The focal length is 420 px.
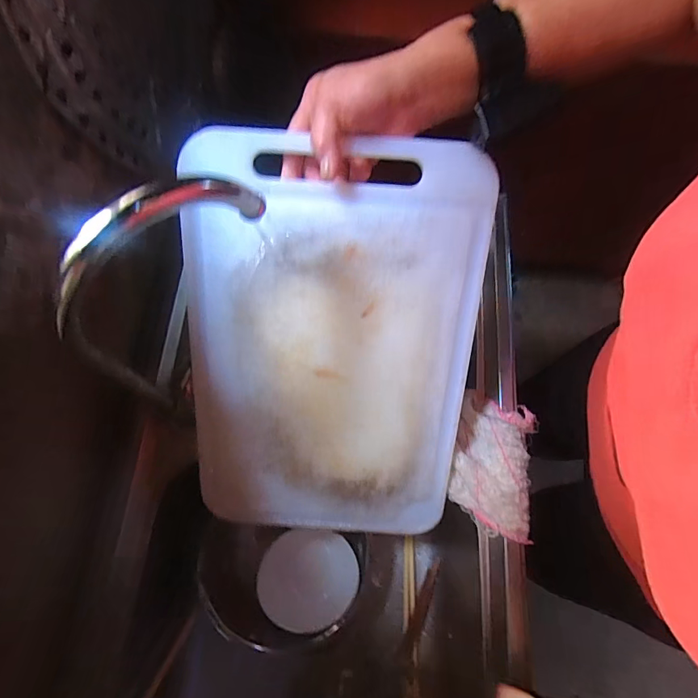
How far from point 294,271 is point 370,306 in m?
0.079

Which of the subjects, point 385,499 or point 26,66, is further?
point 385,499

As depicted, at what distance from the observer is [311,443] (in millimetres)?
460

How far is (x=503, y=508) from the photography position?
44.4 centimetres

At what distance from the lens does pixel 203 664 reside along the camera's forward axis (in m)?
0.534

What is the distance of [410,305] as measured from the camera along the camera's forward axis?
1.314 feet

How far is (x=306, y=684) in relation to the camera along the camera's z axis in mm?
564

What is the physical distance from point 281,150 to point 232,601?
51.5 centimetres

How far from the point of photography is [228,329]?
1.392 ft

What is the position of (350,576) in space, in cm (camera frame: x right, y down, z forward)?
(0.2, 30.1, 55.7)

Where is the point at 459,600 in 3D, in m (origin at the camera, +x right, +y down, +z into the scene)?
(0.151, 0.343, 0.574)

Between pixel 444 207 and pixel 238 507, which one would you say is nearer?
pixel 444 207

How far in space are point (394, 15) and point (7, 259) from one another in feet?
3.605

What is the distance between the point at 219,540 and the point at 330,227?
0.442 m

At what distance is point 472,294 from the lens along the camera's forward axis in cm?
39.5

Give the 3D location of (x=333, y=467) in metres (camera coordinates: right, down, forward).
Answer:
(-0.017, 0.132, 0.469)

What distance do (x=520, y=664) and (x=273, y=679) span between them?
0.320m

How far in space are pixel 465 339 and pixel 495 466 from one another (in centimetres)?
16.0

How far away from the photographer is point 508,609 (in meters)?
0.573

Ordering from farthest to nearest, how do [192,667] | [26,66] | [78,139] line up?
1. [192,667]
2. [78,139]
3. [26,66]

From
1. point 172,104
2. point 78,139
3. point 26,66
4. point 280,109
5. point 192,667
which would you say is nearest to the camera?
point 26,66

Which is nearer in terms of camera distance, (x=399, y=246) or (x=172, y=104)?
(x=399, y=246)

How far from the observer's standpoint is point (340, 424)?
0.447 m
